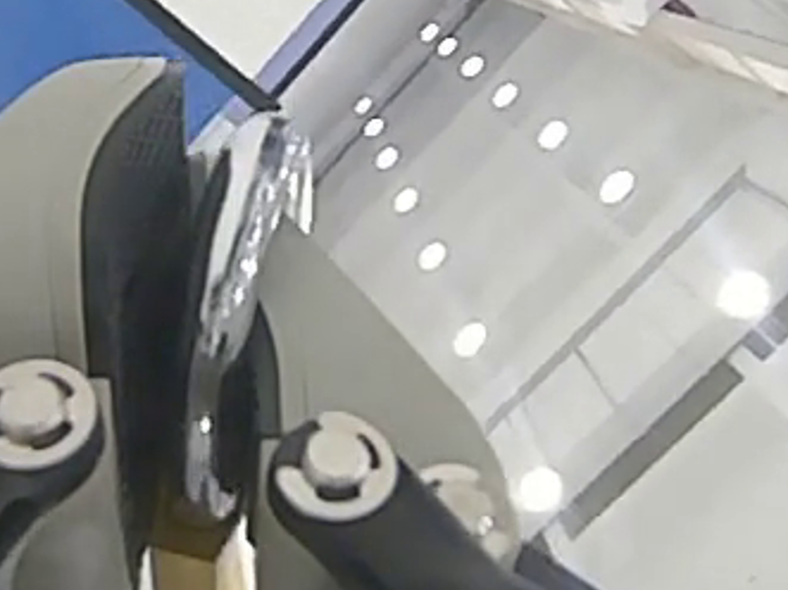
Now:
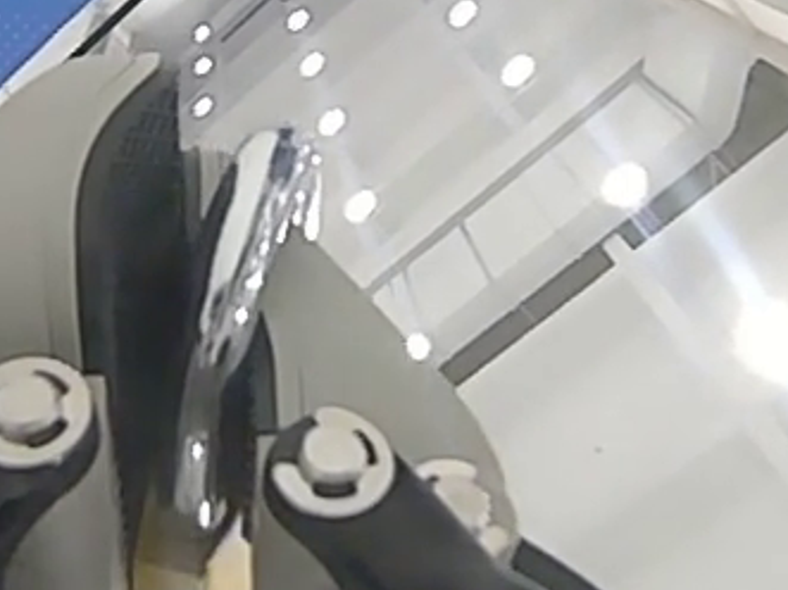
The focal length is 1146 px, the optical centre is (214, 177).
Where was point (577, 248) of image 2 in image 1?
[702, 364]
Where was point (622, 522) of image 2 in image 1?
out of view
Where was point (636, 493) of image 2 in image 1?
out of view
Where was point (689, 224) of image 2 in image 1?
out of view
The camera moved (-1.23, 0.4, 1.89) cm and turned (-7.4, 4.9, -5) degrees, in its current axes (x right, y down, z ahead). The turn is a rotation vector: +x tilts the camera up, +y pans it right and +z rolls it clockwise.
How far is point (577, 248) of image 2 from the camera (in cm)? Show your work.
Same point in image 1: (702, 364)
Lens distortion: small
Without the rotation = (702, 364) rotated by (7.4, -4.9, 5) degrees = (573, 247)
Shift in x = 573 - 577 = -4 px, too small to triangulate
Depth ≈ 761.2 cm
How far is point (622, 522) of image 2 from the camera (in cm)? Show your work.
Same point in image 1: out of view, so can't triangulate
Depth ≈ 705.5 cm
